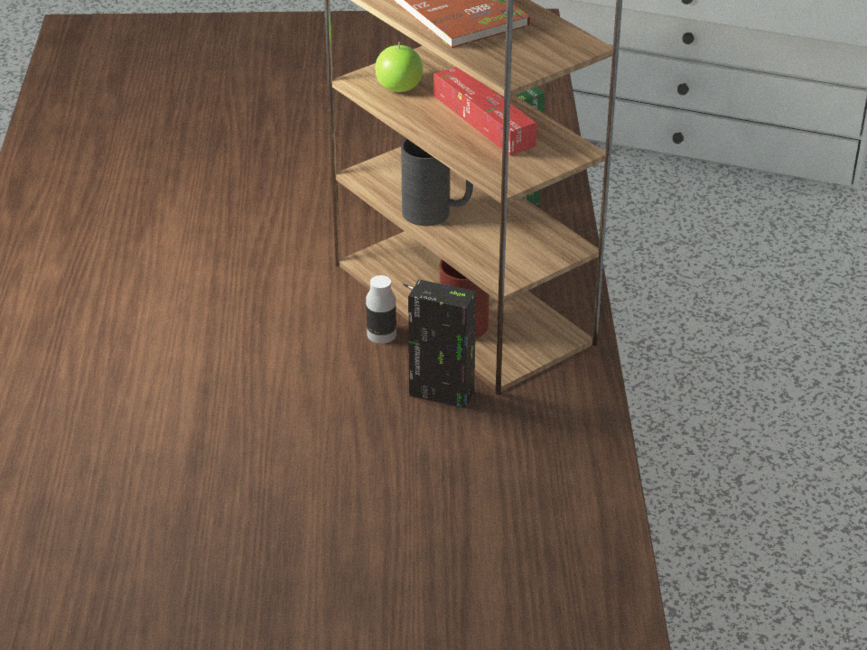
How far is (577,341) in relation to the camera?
8.196 feet

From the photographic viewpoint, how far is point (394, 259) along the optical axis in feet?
8.728

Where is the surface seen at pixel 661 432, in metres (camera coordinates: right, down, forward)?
(0.447, 0.211, 3.361)

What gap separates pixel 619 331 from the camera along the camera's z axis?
361.5 cm

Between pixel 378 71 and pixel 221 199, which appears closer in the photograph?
pixel 378 71

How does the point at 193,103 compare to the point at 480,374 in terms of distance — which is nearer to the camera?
the point at 480,374

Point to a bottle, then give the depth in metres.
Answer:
(381, 311), 2.473 metres

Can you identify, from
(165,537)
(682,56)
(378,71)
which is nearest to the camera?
(165,537)

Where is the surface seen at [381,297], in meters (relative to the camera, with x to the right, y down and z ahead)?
(-0.075, -0.040, 2.465)

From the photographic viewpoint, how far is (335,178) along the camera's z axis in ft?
8.405

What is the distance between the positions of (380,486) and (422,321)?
231 mm

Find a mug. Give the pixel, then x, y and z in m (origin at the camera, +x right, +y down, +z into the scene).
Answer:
(426, 187), at (-0.010, -0.194, 2.412)

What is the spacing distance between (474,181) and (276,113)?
0.854 m

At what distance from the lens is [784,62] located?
3905 mm

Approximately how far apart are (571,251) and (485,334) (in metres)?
0.198

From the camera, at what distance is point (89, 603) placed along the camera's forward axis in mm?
2104

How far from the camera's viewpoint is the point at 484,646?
204.9 centimetres

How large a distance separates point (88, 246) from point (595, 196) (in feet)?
5.312

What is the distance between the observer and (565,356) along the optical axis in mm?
2478
